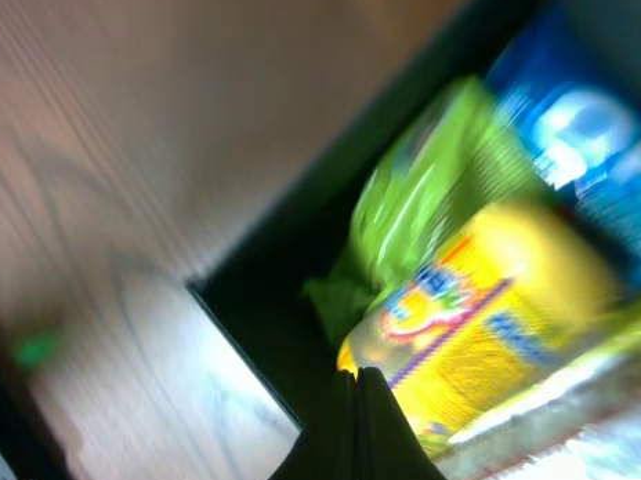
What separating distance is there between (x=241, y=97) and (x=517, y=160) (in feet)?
0.521

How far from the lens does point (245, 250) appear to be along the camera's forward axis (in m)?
0.182

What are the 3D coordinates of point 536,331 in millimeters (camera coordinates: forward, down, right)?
(139, 29, 69)

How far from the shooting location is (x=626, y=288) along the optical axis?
0.157m

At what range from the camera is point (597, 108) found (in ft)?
0.521

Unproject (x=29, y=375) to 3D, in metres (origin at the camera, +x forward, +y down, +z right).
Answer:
(0.365, 0.107, -0.228)

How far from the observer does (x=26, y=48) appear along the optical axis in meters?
0.321

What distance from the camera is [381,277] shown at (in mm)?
207

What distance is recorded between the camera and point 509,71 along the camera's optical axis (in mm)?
174

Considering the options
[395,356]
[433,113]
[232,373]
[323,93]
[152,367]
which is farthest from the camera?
[152,367]

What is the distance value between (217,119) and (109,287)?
144 millimetres

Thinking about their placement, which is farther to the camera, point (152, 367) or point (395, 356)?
point (152, 367)

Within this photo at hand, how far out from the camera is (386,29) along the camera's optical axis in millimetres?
222

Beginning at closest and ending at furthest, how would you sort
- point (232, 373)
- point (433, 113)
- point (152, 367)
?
point (433, 113)
point (232, 373)
point (152, 367)

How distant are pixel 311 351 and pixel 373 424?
147mm

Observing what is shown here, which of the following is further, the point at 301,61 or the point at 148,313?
the point at 148,313

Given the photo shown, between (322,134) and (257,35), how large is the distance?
6.8 cm

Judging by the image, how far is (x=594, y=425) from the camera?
122 mm

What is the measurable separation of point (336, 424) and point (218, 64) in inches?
9.43

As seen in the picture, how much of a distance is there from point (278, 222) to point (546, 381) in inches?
4.42

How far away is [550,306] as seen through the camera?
0.138 metres

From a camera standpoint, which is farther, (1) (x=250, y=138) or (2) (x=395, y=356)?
(1) (x=250, y=138)

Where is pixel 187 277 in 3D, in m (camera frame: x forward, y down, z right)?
(0.291, 0.024, -0.084)
